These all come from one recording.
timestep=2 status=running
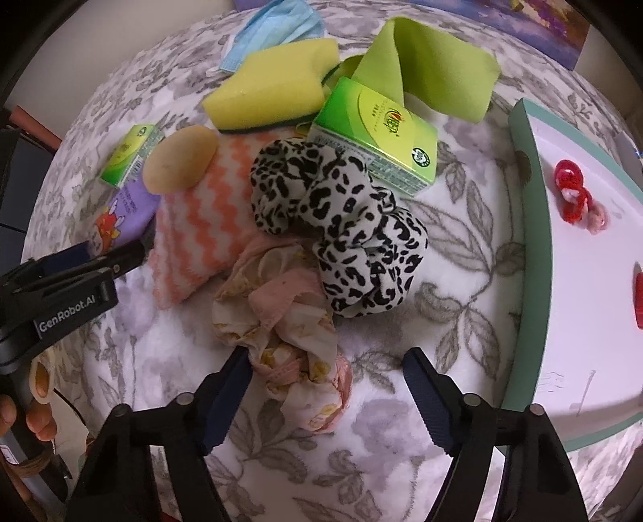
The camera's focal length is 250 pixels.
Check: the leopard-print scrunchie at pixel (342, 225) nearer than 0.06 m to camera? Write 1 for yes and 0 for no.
0
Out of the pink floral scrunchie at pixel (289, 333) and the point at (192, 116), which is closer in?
Closer: the pink floral scrunchie at pixel (289, 333)
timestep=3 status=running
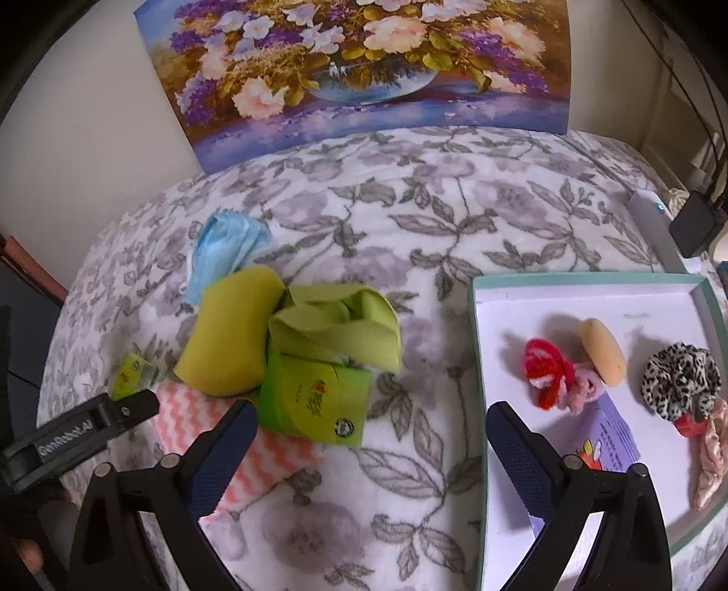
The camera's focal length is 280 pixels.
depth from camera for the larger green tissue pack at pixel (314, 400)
The larger green tissue pack at pixel (314, 400) sits about 0.150 m away.
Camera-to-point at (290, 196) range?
0.285 m, roughly.
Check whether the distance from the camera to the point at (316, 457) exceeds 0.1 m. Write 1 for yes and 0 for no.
1
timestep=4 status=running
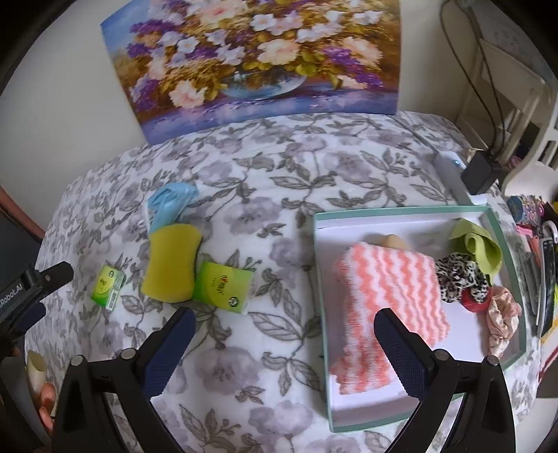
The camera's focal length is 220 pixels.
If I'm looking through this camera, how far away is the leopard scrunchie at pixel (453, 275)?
Estimated at 0.173 m.
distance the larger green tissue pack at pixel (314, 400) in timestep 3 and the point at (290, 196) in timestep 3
roughly 0.237 m
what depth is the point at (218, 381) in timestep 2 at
It's about 0.081 m away.
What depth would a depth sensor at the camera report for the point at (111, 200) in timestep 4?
Looks like 0.357 m.
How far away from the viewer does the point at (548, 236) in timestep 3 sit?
0.202 m, roughly.
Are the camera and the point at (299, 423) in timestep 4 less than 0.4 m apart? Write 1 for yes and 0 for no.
1
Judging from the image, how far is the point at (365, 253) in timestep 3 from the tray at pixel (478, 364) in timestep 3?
Looks like 0.129 m.
